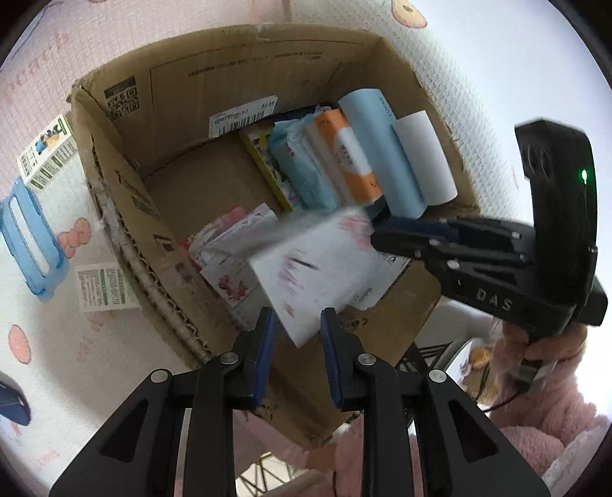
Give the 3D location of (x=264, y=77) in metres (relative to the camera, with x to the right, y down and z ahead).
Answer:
(-0.036, -0.167, 0.174)

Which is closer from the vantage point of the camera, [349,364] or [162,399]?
[162,399]

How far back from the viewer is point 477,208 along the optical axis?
8.36 inches

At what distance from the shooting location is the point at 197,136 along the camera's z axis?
0.660 feet

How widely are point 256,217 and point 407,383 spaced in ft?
0.826

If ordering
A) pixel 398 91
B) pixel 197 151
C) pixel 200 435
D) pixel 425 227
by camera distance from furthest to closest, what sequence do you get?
pixel 197 151
pixel 398 91
pixel 425 227
pixel 200 435

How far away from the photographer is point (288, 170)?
0.893 feet

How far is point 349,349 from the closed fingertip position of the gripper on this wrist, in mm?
49

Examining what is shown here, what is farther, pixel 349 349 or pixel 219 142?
pixel 219 142

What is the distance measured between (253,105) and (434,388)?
0.270 metres

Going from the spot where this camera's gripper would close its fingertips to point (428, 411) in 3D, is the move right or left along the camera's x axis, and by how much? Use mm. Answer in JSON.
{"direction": "right", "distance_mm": 39}

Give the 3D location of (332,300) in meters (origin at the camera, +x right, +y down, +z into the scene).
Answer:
(0.020, 0.031, 0.155)

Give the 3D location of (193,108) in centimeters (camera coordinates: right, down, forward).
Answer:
(-9.3, -12.5, 15.7)

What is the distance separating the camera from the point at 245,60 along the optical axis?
139 millimetres

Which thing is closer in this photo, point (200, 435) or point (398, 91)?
point (200, 435)

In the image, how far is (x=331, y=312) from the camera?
4.30 inches

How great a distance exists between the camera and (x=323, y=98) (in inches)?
10.86

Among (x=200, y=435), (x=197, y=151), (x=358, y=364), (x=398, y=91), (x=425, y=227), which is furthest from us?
(x=197, y=151)

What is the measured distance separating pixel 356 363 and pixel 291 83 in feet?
0.864

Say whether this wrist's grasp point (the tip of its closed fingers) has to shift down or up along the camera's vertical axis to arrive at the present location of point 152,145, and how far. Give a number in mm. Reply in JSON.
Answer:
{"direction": "up", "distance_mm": 132}

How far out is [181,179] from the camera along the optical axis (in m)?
0.247

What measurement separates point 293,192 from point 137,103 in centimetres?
20.9

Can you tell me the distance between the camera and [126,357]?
0.665 ft

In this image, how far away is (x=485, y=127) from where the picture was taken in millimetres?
240

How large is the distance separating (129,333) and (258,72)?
0.310 metres

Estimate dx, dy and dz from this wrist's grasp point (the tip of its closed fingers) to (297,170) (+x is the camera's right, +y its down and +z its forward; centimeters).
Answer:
(-0.6, -13.2, 13.3)

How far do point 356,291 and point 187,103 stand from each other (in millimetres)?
201
